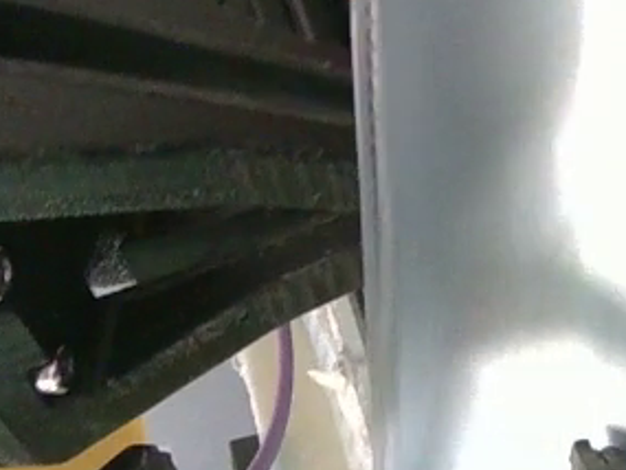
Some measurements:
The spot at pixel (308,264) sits 12.0 centimeters from the camera.
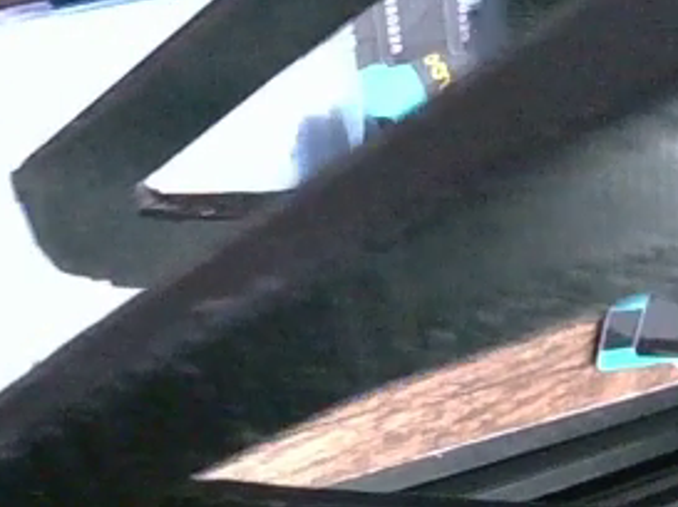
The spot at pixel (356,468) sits 25.7 centimeters from the camera.
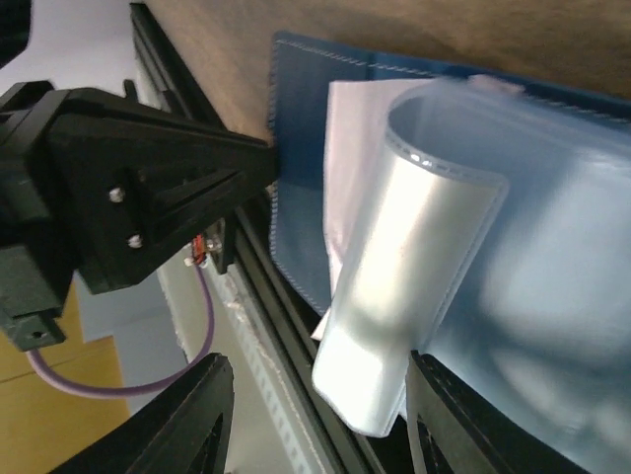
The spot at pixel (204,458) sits 8.1 centimeters from the camera.
